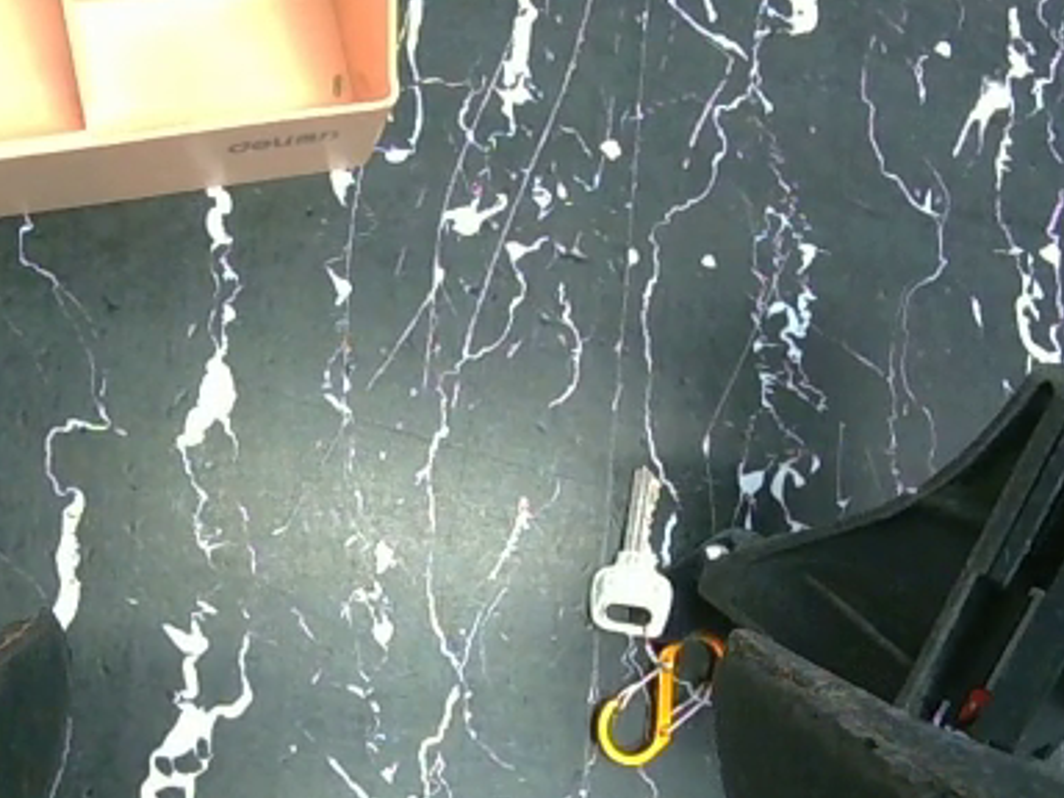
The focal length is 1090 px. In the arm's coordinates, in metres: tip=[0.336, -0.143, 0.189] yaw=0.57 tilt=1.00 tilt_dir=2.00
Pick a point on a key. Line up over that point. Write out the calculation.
Key: pixel (630, 591)
Going straight down, the gripper lands at: (263, 642)
Offset right in the image ≈ 0.114 m
Offset up in the image ≈ 0.016 m
Image right, in the arm's axes = (cos(yaw), sin(yaw)) = (cos(0.57), sin(0.57)) = (0.842, 0.540)
Image up, in the arm's axes = (-sin(yaw), cos(yaw)) = (-0.540, 0.842)
Move = offset right × image right + offset up × image up = 0.114 × (0.842, 0.540) + 0.016 × (-0.540, 0.842) = (0.087, 0.075) m
New position = tip + move = (0.336, -0.143) + (0.087, 0.075) = (0.423, -0.068) m
Distance to move = √(0.087² + 0.075²) = 0.115 m
Lined up before moving (within 0.02 m)? 0.115 ≥ 0.02, so no
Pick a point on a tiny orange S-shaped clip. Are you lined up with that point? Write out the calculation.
Tiny orange S-shaped clip: pixel (613, 707)
Going straight down, the gripper lands at: (263, 642)
Offset right in the image ≈ 0.107 m
Offset up in the image ≈ -0.020 m
Image right, in the arm's axes = (cos(yaw), sin(yaw)) = (cos(0.57), sin(0.57)) = (0.842, 0.540)
Image up, in the arm's axes = (-sin(yaw), cos(yaw)) = (-0.540, 0.842)
Move = offset right × image right + offset up × image up = 0.107 × (0.842, 0.540) + (-0.020) × (-0.540, 0.842) = (0.101, 0.041) m
New position = tip + move = (0.336, -0.143) + (0.101, 0.041) = (0.437, -0.102) m
Distance to move = √(0.101² + 0.041²) = 0.109 m
Lined up (within 0.02 m)? 0.109 ≥ 0.02, so no
